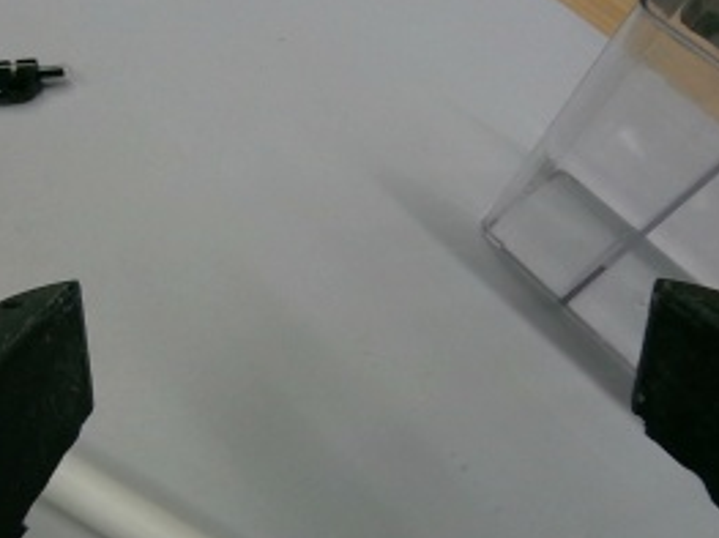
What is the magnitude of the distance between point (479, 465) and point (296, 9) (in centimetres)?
21.8

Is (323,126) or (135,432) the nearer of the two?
(135,432)

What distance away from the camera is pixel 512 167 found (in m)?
0.26

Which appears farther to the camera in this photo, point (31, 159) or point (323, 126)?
point (323, 126)

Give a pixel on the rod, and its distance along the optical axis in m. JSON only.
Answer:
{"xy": [99, 506], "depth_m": 0.150}

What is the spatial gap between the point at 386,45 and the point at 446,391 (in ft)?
0.56

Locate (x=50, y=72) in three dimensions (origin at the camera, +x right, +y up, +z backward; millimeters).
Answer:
(-120, 77, -220)

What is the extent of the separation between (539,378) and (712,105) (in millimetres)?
99

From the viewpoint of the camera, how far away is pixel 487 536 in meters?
0.18

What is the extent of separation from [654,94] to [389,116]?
11.4 centimetres

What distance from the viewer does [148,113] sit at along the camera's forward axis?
8.99 inches

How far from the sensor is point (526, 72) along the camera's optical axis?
29.8cm

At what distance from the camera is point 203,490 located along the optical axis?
0.17 m

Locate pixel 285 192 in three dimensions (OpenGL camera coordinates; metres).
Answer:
(-0.029, 0.029, -0.225)

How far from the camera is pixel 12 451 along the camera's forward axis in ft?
0.22

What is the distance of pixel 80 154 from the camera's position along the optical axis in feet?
0.69

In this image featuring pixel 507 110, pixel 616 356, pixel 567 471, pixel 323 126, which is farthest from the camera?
pixel 507 110

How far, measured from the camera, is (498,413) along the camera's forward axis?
0.20 meters
